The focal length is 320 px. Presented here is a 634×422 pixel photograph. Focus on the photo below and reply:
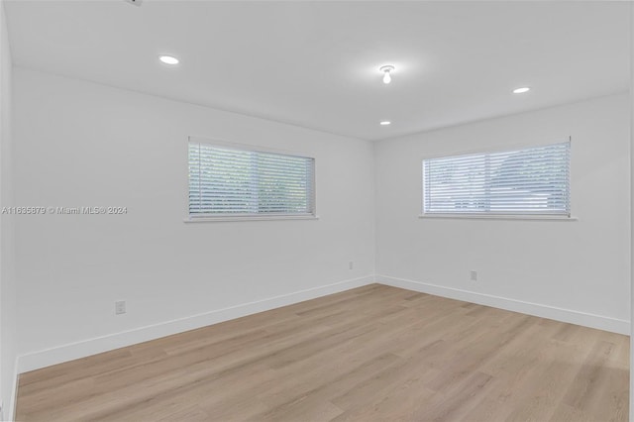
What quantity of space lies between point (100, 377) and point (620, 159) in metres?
5.05

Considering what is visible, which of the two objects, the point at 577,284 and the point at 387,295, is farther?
the point at 387,295

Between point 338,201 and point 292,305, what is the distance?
1685 mm

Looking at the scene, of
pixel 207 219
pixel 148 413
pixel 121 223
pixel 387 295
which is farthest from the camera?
pixel 387 295

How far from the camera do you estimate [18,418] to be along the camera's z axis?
1960 mm

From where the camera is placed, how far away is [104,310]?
286 centimetres

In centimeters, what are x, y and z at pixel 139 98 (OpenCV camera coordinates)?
(-170, -108, 306)

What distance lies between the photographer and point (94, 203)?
9.26ft

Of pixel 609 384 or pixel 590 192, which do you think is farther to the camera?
pixel 590 192

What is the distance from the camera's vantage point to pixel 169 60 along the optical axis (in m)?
2.41

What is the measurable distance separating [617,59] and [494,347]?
254cm

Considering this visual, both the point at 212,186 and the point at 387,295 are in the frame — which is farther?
the point at 387,295

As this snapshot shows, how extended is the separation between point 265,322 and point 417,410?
1988 millimetres

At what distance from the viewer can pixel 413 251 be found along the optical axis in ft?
16.2

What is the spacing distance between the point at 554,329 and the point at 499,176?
72.0 inches

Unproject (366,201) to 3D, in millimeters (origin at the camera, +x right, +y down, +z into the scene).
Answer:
(817, -157, 5328)

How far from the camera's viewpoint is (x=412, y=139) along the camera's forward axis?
4.92m

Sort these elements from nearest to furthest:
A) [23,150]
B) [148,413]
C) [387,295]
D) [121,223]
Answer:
1. [148,413]
2. [23,150]
3. [121,223]
4. [387,295]

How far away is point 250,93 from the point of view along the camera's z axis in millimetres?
3117

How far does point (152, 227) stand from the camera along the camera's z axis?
10.3 feet

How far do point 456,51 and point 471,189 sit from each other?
2.51 meters

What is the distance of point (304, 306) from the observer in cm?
419

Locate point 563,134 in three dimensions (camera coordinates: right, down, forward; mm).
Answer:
(2714, -846, 3527)
